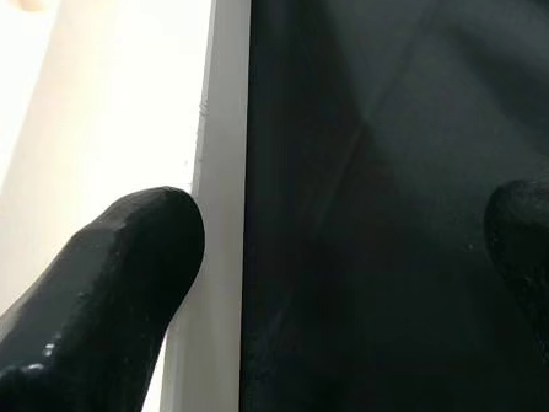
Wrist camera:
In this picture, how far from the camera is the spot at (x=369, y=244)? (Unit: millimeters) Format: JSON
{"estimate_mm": 134}
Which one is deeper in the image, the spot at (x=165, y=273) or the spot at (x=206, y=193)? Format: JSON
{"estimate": "spot at (x=206, y=193)"}
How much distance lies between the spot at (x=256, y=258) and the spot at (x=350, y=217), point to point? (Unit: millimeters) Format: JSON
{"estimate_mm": 29}
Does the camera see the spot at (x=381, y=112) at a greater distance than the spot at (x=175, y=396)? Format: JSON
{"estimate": true}
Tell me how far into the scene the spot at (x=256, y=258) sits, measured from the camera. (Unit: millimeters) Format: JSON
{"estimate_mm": 141}
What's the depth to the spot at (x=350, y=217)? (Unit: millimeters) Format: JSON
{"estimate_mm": 140}
